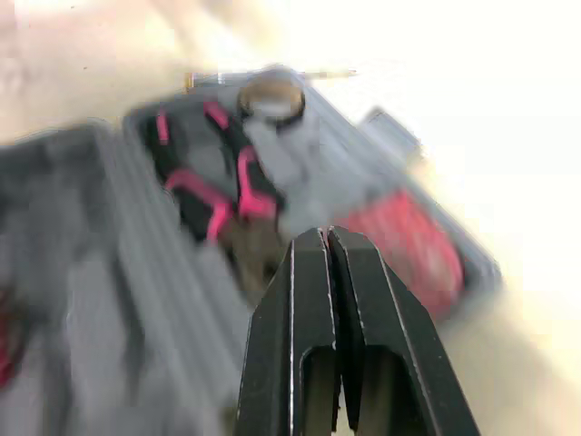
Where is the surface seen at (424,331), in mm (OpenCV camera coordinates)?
(23, 19, 60)

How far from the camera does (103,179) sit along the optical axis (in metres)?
0.194

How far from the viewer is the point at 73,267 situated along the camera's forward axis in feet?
0.530

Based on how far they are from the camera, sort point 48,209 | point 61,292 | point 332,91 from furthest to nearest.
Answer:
1. point 332,91
2. point 48,209
3. point 61,292

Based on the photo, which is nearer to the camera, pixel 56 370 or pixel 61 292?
pixel 56 370

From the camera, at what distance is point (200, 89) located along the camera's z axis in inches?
9.77

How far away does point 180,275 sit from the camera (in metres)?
0.147

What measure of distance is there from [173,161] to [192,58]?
133 mm

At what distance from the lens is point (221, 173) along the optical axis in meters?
0.194

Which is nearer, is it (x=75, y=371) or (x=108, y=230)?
(x=75, y=371)

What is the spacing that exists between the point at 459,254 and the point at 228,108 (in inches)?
6.25

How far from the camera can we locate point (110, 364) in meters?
0.132

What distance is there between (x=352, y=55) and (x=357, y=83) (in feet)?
0.128

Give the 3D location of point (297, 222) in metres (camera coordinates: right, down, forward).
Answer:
(0.004, 0.002, 0.174)

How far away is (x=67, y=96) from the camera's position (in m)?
0.262

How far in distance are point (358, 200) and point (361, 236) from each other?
10.3 cm

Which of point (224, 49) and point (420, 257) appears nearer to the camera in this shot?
point (420, 257)

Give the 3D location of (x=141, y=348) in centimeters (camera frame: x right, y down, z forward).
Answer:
(-5.7, 5.0, 13.7)

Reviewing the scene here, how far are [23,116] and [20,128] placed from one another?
0.048 feet

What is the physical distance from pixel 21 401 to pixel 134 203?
0.089 metres

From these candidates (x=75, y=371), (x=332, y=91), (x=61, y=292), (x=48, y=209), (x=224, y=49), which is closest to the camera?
(x=75, y=371)

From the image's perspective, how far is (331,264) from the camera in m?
0.075

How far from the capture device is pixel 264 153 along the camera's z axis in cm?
20.2
